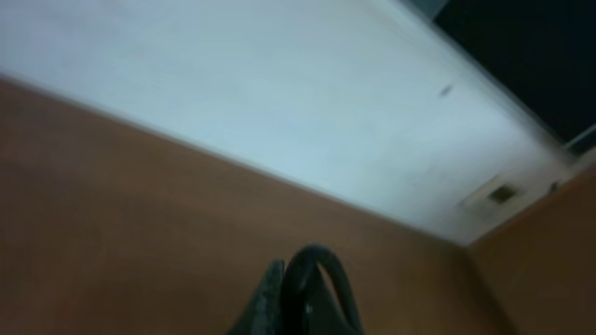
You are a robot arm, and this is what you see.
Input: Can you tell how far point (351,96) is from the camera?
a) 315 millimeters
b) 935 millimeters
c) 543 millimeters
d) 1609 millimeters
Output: c
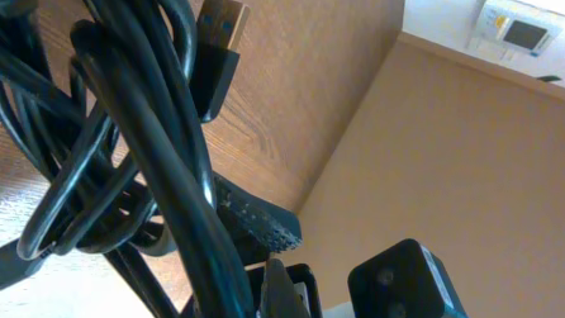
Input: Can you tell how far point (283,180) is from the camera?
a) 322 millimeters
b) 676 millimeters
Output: b
